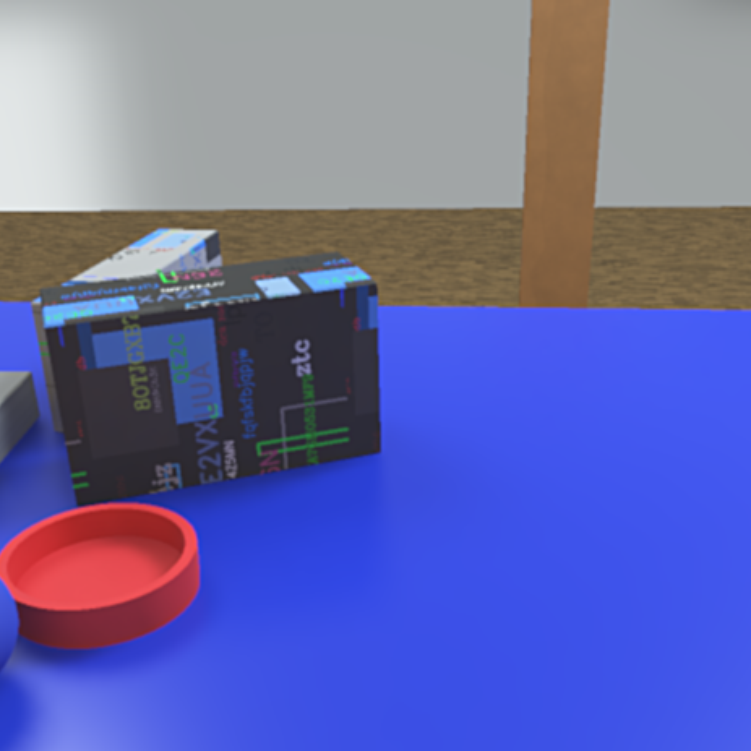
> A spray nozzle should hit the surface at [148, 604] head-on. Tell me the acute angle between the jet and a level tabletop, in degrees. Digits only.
0
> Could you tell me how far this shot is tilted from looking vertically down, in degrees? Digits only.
68
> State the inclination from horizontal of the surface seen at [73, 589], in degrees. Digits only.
0
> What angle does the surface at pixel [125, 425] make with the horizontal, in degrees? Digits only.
90
